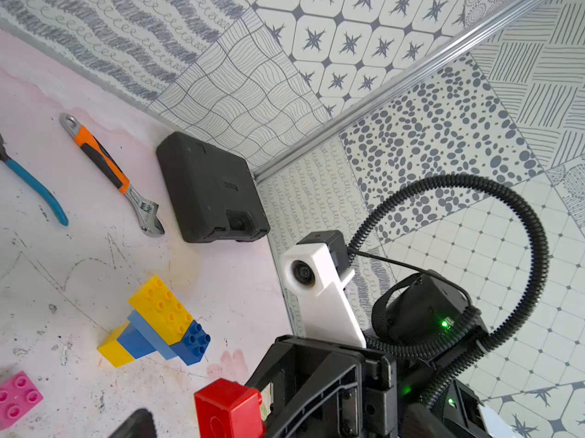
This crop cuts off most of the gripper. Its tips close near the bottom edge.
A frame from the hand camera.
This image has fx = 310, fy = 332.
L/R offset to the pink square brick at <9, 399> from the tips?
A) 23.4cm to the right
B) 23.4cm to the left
B
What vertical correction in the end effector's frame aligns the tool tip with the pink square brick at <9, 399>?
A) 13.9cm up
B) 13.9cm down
B
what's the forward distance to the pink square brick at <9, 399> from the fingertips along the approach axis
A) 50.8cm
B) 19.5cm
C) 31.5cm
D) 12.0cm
D
